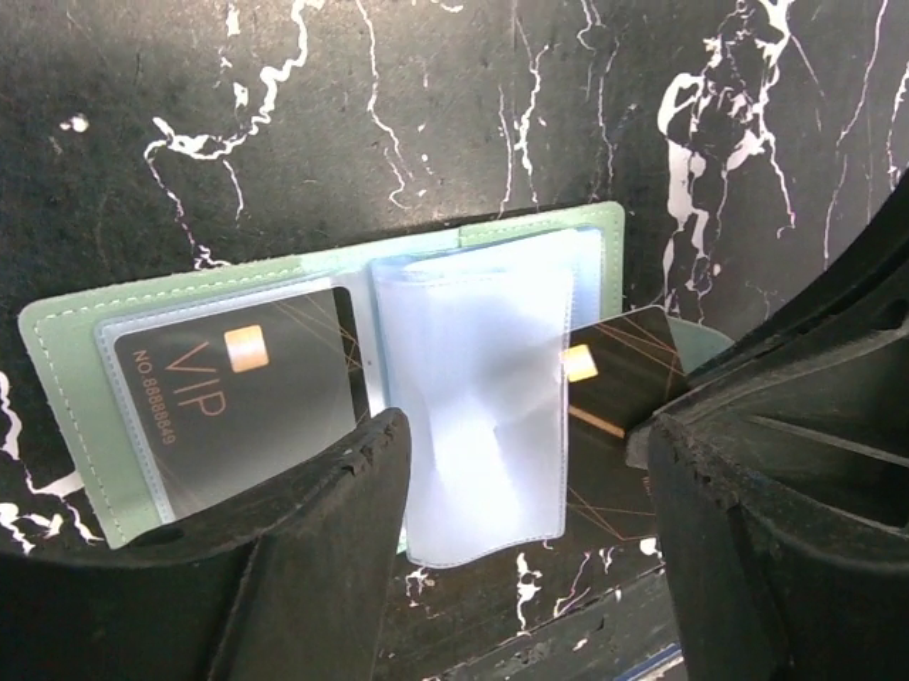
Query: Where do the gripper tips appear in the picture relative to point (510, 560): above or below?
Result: In the picture, the gripper tips are above point (510, 560).
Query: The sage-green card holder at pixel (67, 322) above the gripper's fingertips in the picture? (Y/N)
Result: Y.
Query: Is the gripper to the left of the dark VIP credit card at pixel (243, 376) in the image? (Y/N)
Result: N
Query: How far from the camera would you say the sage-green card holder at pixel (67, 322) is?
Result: From the lens, the sage-green card holder at pixel (67, 322) is about 135 mm away.
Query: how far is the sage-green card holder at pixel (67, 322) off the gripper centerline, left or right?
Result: To be in line with the sage-green card holder at pixel (67, 322), the fingertips should slide 102 mm left.
